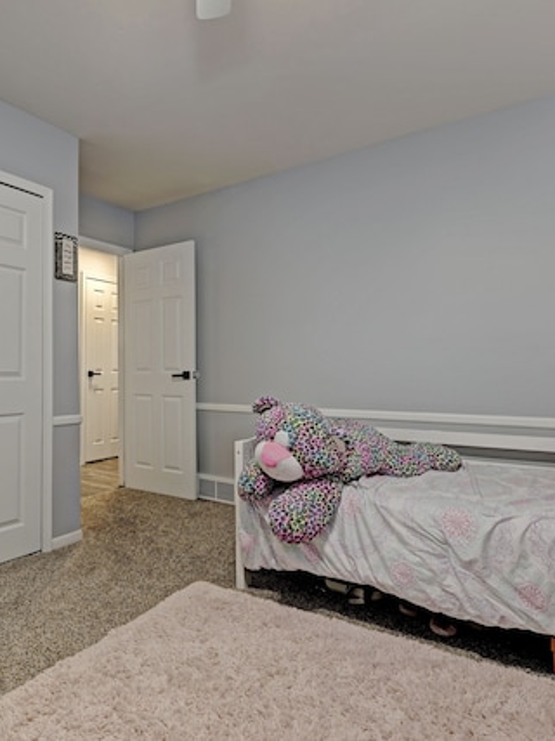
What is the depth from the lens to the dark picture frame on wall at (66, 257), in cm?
301.9
